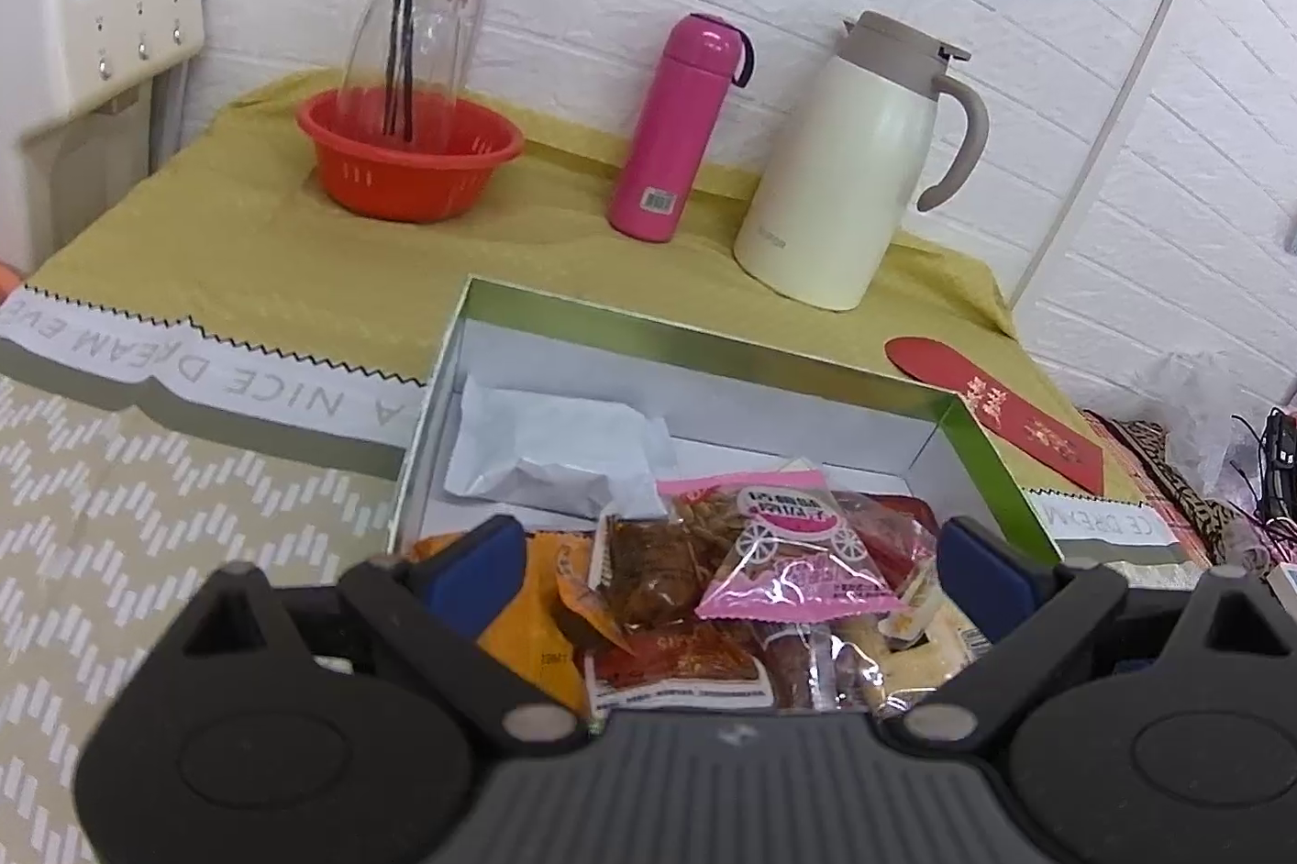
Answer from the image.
1. Consider two claims. First: the red envelope is farther from the lens than the pink packet at (796, 556). Second: the pink packet at (796, 556) is farther from the lens than the red envelope. Which one is wrong, the second claim or the first claim?
The second claim.
2. If the red envelope were perfectly sharp in this shot, would any blur on the pink packet at (796, 556) come from it being behind the focus or in front of the focus?
In front of the focus.
3. Suppose another picture is butted against this photo's left edge. Is the cream thermos jug nearer that shared border than the opposite edge?
No.
4. Suppose the image is mirrored so that its left and right trade places. Is the red envelope then on the right or left side?
Left.
5. If the picture were rotated 90 degrees to the left, would the pink flask sit below or above the red envelope?
Below.
6. In a list sorted by decreasing x-coordinate, would an object exactly at the image centre come before or after the red basket at (411, 161)?
Before.
